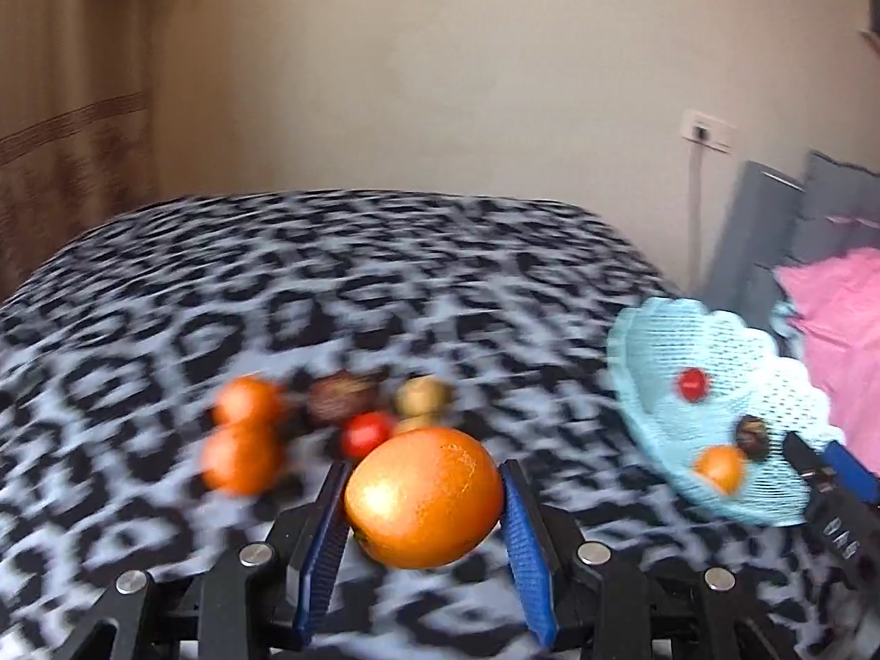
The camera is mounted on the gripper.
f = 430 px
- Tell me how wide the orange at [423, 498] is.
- About 4 cm.
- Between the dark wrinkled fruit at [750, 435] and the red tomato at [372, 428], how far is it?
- About 27 cm.
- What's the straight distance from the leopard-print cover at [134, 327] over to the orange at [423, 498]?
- About 32 cm.
